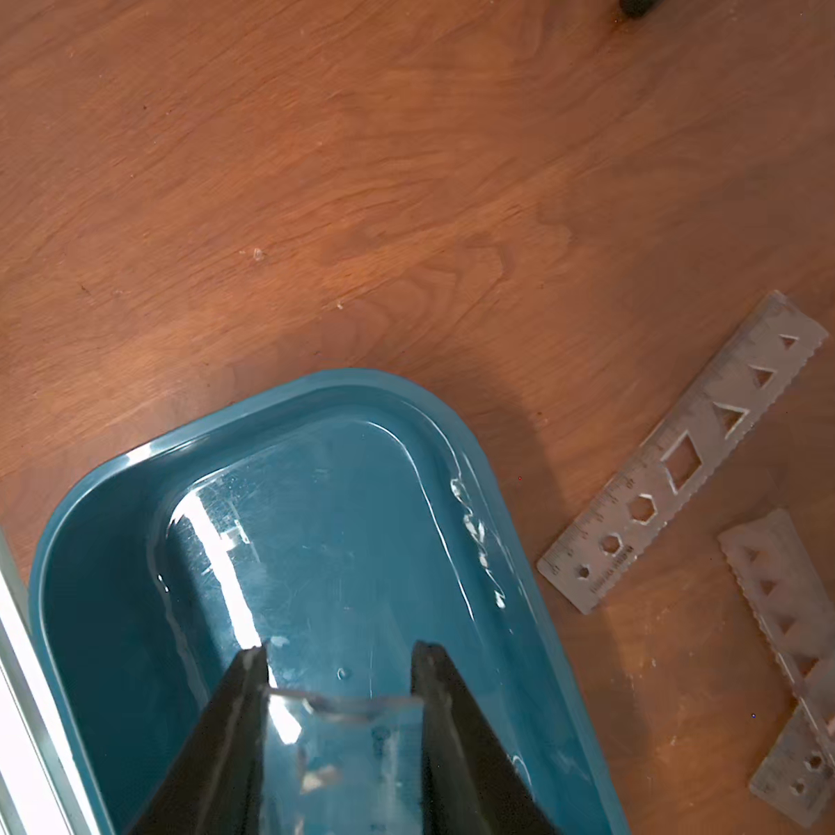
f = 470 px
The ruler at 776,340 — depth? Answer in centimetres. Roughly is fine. ~21 cm
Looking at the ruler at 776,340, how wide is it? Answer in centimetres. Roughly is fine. ~3 cm
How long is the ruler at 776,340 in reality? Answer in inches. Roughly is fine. ~6 in
